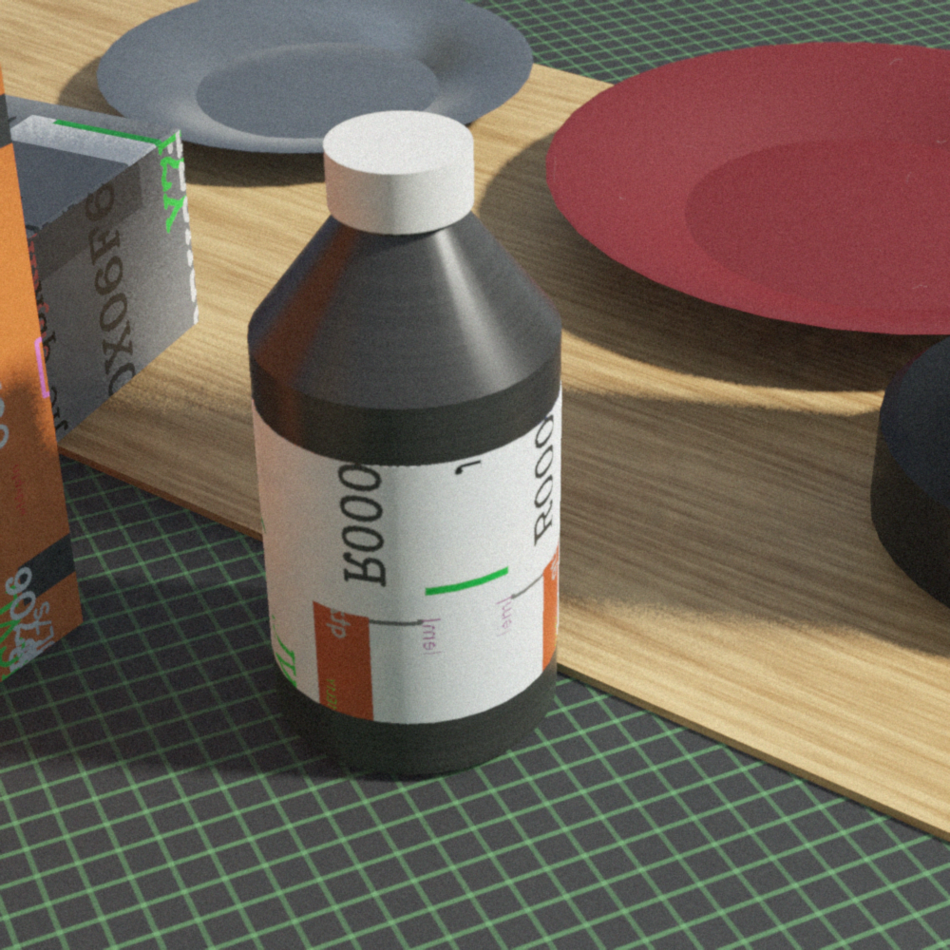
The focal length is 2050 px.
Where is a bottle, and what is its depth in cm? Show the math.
Position in the image: (408, 463)
Opposite edges: (404, 111), (404, 773)
Span in pixels = 773 - 111 = 662 px
Real span: about 14.7 cm
Depth = focal length * real span / span in pixels = 2050 * 14.7 / 662 = 45.5 cm
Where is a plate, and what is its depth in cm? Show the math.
Position in the image: (310, 67)
Opposite edges: (97, 76), (528, 76)
Span in pixels = 528 - 97 = 431 px
Real span: about 15.9 cm
Depth = focal length * real span / span in pixels = 2050 * 15.9 / 431 = 75.6 cm
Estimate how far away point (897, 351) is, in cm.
61.4
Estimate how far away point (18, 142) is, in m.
0.589
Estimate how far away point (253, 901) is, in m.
0.432
